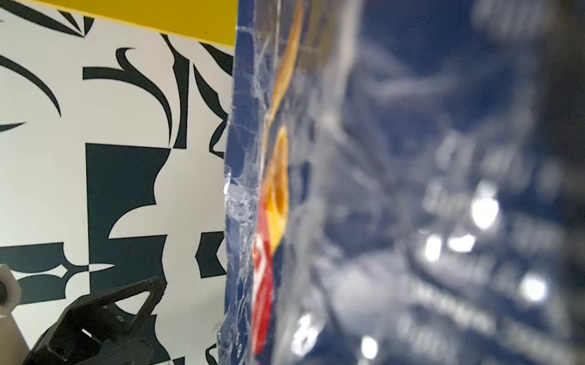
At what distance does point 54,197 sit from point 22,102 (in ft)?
0.488

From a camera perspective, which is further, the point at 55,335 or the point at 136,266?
the point at 136,266

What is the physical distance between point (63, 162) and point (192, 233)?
24.5 centimetres

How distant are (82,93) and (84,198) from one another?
0.171 meters

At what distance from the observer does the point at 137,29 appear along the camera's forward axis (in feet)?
2.161

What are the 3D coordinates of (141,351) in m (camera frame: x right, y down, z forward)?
(-0.111, 0.121, 0.265)

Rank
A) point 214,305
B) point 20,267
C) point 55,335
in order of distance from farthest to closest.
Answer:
1. point 214,305
2. point 20,267
3. point 55,335

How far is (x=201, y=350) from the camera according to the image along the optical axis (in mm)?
780

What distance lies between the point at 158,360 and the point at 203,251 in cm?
23.4

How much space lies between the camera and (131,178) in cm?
68.2

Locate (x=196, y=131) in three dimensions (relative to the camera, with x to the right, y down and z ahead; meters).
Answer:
(-0.190, -0.096, 0.720)

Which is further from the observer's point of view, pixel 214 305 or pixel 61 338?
pixel 214 305

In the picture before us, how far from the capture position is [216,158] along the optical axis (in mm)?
742

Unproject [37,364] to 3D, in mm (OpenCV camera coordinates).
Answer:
(-199, 136, 290)

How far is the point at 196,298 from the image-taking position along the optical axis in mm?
759

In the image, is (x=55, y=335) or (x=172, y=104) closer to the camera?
(x=55, y=335)

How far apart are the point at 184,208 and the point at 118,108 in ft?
0.689

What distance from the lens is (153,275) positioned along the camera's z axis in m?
0.718

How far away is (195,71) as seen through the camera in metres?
0.707

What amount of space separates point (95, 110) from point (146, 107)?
0.078 metres

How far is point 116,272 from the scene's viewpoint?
68.8 centimetres

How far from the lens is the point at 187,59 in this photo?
69.8 cm

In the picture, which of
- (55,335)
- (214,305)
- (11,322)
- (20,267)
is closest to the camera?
(11,322)
